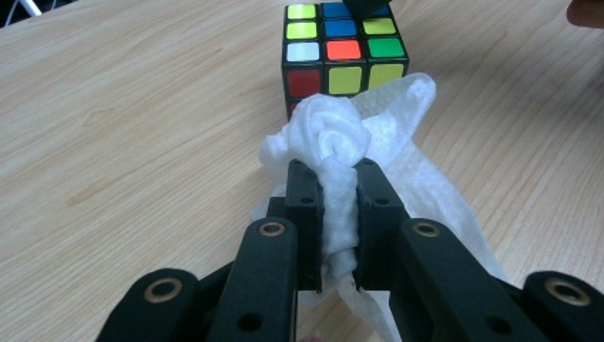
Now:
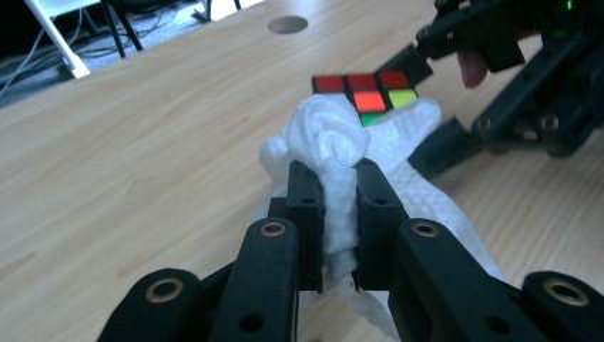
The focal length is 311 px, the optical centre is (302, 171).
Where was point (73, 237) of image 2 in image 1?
[20, 168]
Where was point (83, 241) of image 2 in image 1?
[31, 172]
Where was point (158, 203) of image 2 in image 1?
[118, 133]
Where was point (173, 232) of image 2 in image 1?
[132, 161]
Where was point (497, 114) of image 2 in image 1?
moved
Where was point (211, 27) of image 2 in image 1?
out of view
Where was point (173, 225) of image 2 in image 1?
[132, 154]
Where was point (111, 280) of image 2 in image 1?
[61, 209]
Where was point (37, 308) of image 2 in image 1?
out of view
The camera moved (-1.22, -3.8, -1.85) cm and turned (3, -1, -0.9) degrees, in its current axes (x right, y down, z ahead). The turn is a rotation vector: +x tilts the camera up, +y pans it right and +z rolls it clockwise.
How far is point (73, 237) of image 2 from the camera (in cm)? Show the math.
Match in image 1: (20, 168)
Lens distortion: small
Corrected for the turn = (20, 168) rotated by (-3, 1, 0.9) degrees = (30, 180)
Parallax in y = 180 − 237 = -57 px
Pixels from centre = 180 − 171 = 9 px
Depth = (focal length × move down − pixels from centre × move ahead) / parallax = (311 × (-3.8) − 9 × (-1.85)) / (-57) = (-1181.8 − (-16.65)) / (-57) = -1165.15 / (-57) = 20.4 cm
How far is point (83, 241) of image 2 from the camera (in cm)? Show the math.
Match in image 1: (31, 172)
Lens distortion: small
Corrected for the turn = (31, 172) rotated by (-3, 1, 0.9) degrees = (40, 184)
Parallax in y = 184 − 241 = -57 px
Pixels from centre = 184 − 171 = 13 px
Depth = (focal length × move down − pixels from centre × move ahead) / parallax = (311 × (-3.8) − 13 × (-1.85)) / (-57) = (-1181.8 − (-24.05)) / (-57) = -1157.75 / (-57) = 20.3 cm
